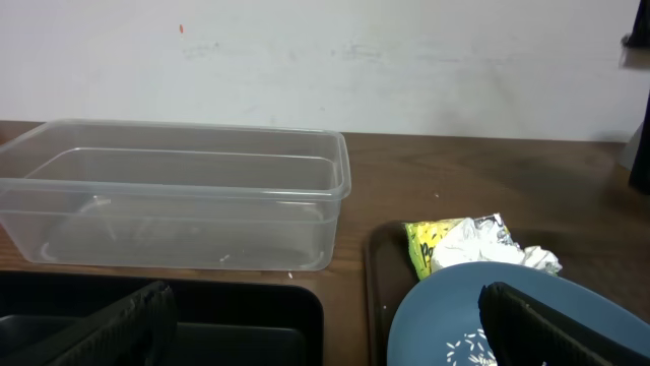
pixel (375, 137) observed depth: 62 cm
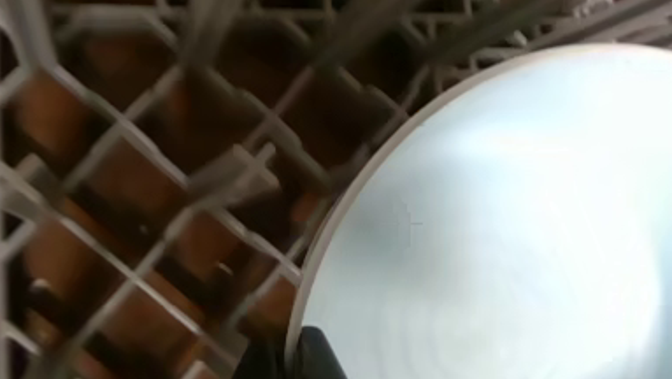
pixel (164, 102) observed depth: 21 cm
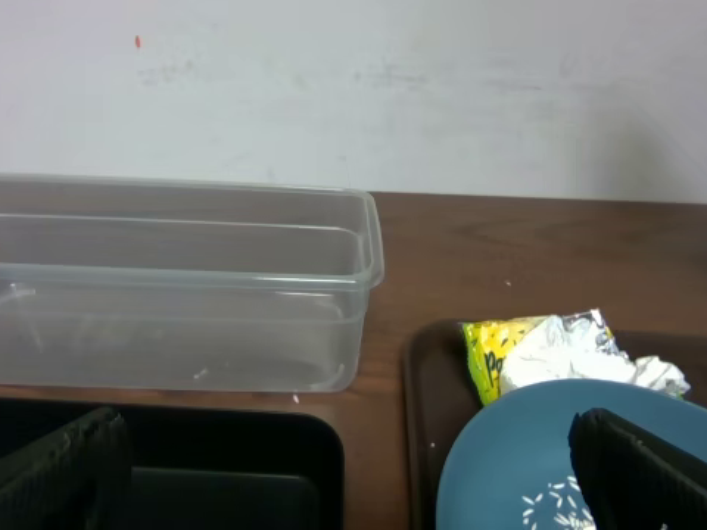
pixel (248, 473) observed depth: 26 cm
